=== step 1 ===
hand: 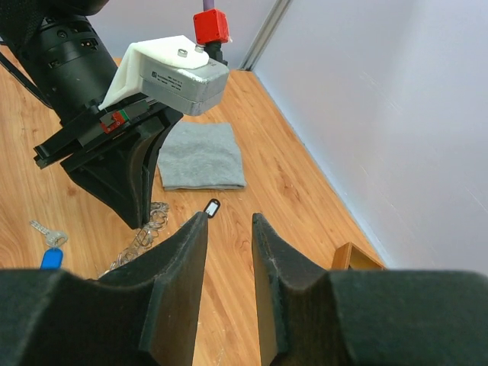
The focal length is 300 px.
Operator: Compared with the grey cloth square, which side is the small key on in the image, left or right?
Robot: left
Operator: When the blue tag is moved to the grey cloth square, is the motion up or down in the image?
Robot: up
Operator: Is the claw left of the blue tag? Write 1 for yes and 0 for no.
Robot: 0
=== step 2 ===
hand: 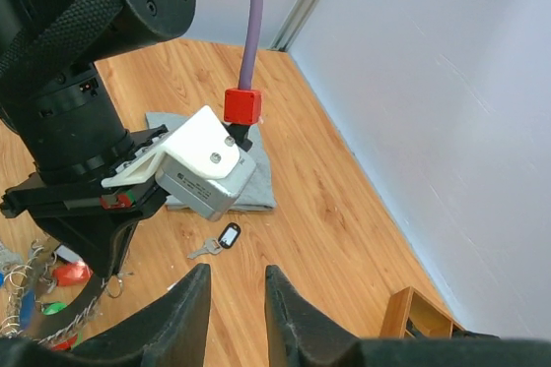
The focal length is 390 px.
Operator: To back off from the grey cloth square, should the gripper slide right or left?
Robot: left
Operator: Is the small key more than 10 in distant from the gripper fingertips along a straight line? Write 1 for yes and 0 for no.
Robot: 1
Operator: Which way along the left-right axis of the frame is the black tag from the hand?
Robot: left
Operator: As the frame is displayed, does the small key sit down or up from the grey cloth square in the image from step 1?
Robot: down
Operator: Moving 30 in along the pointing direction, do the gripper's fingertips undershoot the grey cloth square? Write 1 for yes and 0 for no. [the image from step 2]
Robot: 0
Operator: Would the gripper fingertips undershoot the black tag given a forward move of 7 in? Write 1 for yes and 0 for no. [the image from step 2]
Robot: 1
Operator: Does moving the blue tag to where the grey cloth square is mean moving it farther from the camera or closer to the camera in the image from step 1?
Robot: farther
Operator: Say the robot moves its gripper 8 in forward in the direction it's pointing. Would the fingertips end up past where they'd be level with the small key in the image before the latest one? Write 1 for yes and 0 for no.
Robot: 1
